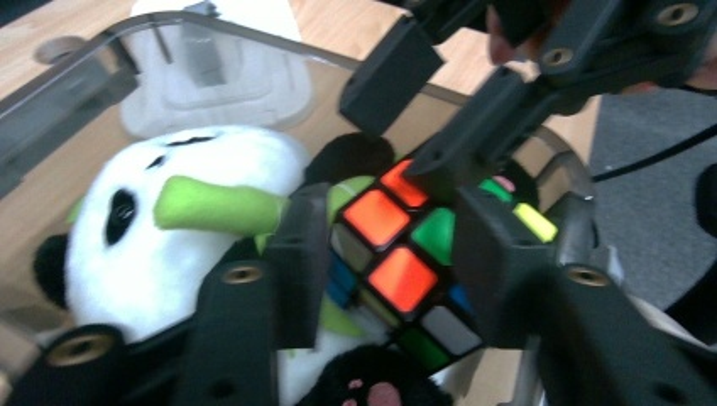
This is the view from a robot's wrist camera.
estimated depth of the spot at [53, 208] = 183 mm.
the puzzle cube located at [406, 271] camera range = 113 mm.
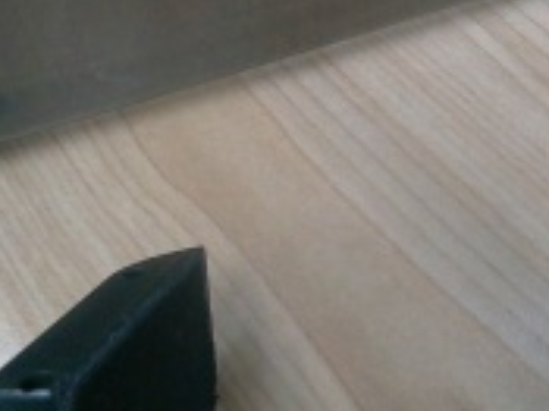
estimated depth of the spot at [425, 145] = 120 mm.
the spot at [149, 240] camera range = 119 mm.
